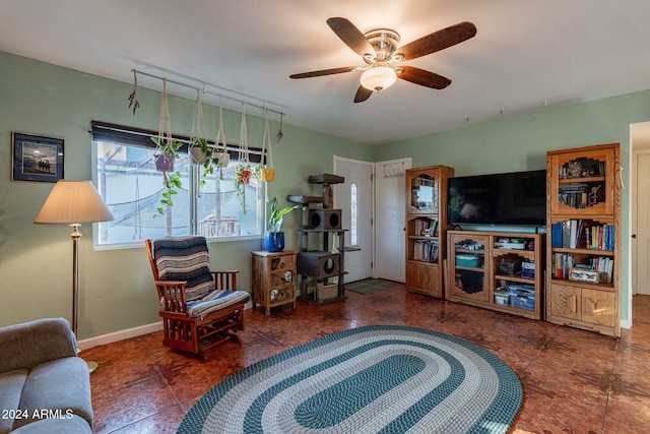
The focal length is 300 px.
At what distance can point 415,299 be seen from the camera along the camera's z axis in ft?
13.7

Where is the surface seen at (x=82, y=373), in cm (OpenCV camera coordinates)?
(-120, 78, 150)

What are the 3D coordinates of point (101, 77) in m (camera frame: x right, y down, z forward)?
(-2.02, -1.26, 2.72)

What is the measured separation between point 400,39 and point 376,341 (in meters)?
2.49

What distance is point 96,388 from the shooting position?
2.07m

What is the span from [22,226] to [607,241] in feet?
17.3

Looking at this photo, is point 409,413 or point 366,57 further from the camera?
point 366,57

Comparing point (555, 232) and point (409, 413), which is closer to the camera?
point (409, 413)

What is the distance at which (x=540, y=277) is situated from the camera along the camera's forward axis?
3389mm

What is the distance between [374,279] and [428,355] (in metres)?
2.84

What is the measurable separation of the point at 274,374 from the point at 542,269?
3.13 meters

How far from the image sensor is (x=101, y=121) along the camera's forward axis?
2.73 meters

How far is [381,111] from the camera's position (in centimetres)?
359

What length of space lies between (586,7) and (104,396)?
3838mm

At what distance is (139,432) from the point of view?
1671 millimetres

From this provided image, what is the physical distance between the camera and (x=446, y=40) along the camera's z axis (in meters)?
1.65

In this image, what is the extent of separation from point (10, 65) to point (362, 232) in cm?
447

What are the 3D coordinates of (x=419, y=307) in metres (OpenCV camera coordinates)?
(1.20, 1.15, 3.82)

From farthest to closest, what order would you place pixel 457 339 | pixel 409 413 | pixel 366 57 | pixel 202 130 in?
pixel 202 130 → pixel 457 339 → pixel 366 57 → pixel 409 413

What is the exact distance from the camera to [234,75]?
271 centimetres

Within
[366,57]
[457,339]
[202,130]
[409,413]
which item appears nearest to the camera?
[409,413]

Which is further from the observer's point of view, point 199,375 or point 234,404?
point 199,375

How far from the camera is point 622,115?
308 centimetres
